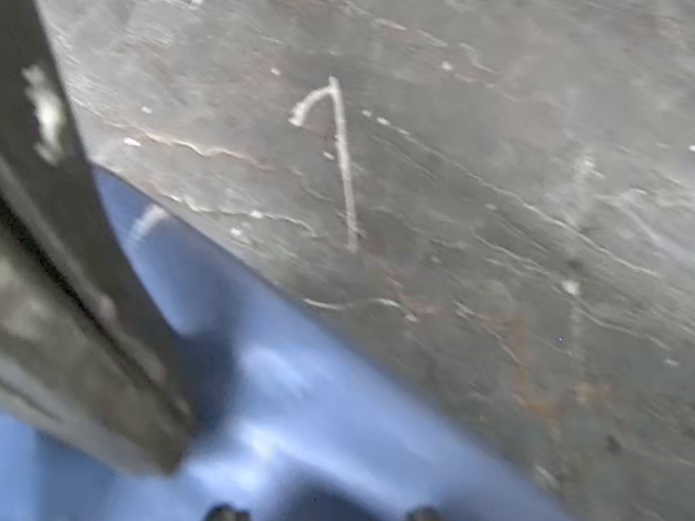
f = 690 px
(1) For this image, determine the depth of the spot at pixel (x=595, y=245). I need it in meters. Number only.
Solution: 0.243
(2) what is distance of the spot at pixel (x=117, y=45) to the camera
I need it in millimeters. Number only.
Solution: 290
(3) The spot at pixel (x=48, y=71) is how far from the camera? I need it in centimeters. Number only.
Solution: 8.0
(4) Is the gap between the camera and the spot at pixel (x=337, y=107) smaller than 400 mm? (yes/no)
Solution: yes
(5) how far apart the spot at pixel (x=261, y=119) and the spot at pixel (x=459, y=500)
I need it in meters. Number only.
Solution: 0.195
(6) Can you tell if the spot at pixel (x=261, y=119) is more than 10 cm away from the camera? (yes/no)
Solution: yes
